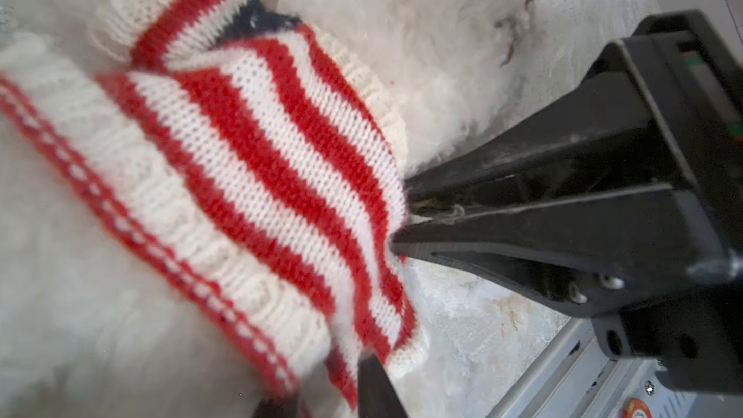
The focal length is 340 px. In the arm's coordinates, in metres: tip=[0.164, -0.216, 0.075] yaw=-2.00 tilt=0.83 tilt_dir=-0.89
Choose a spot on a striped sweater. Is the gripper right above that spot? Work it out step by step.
Striped sweater: at (259, 166)
Where the gripper would land: (324, 373)
Offset right in the picture: about -0.025 m
Offset up in the picture: about 0.048 m
Picture right, in the arm's axes = (cos(yaw), sin(yaw)) = (cos(-2.00), sin(-2.00)) = (-0.416, -0.909)
Picture up, in the arm's axes = (-sin(yaw), cos(yaw)) = (0.909, -0.416)
Move = offset right * picture right + offset up * picture up = -0.025 * (-0.416, -0.909) + 0.048 * (0.909, -0.416) = (0.054, 0.003) m
Target = tip + move = (0.164, -0.216) + (0.054, 0.003) = (0.218, -0.213) m
Length of the move = sqrt(0.054^2 + 0.003^2) = 0.054 m
Lined up (within 0.02 m)? 0.054 >= 0.02, so no
